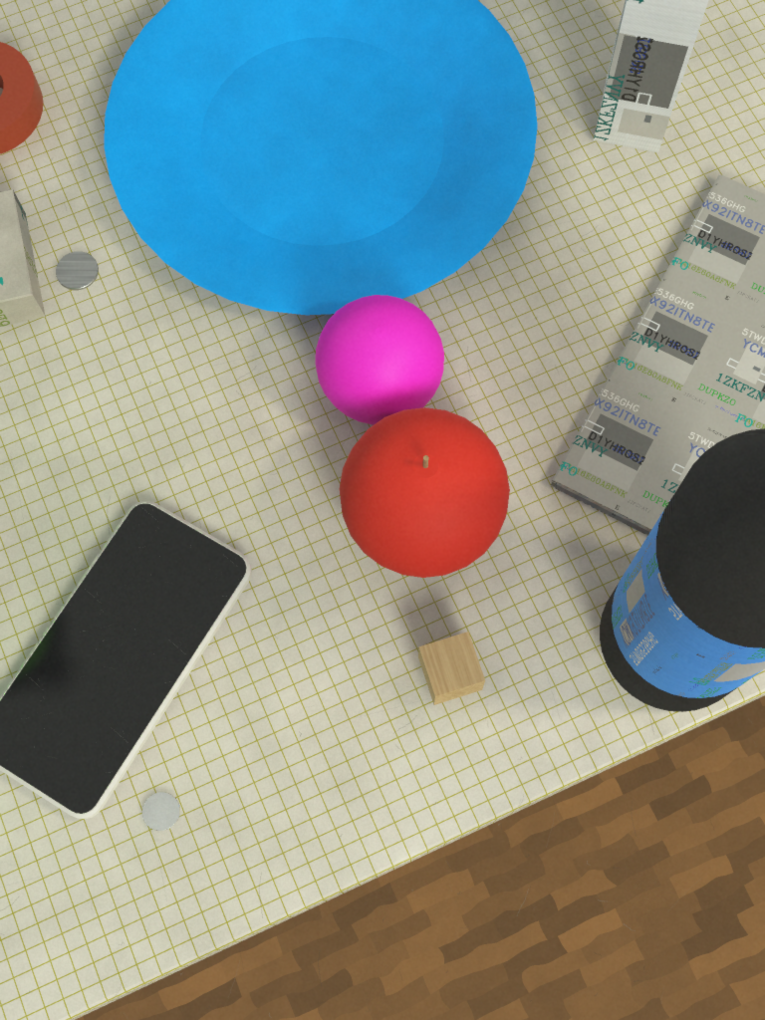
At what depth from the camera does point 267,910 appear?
0.59 meters

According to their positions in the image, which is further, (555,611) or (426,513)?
(555,611)

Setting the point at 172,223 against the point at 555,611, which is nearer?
the point at 555,611

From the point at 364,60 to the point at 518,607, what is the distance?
1.120 ft

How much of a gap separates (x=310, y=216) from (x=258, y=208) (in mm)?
30

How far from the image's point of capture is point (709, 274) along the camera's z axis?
0.69m

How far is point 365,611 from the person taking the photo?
2.097 feet

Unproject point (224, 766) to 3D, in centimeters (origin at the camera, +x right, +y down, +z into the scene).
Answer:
(-7.8, 12.6, 61.5)

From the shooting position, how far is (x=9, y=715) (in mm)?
617

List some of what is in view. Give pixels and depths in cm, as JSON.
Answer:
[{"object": "coin", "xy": [160, 811], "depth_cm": 60.7}]

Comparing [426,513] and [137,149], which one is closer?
[426,513]

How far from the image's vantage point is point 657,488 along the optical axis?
0.65 m

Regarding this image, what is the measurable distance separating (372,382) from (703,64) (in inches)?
12.07

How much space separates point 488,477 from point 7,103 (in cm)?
36.6

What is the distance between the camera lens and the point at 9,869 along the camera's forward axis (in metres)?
0.60

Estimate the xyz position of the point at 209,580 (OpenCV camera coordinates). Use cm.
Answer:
(-8.8, 3.6, 63.7)

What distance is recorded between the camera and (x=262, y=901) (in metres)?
0.59

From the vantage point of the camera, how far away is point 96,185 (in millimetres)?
721
